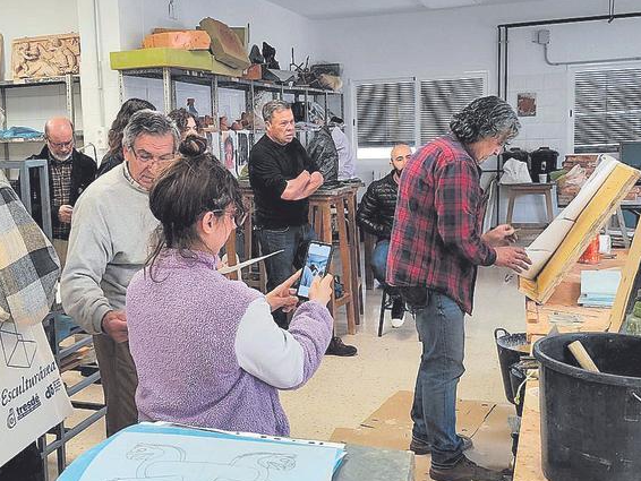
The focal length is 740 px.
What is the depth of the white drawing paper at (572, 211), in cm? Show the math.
Endpoints: (611, 156), (520, 275)
Real span ≈ 45.9 cm
Span in the image = √((611 - 520)² + (275 - 156)²) = 150 px
Distance from the camera = focal length · real span / span in the image = 740 · 45.9 / 150 = 226.4 cm
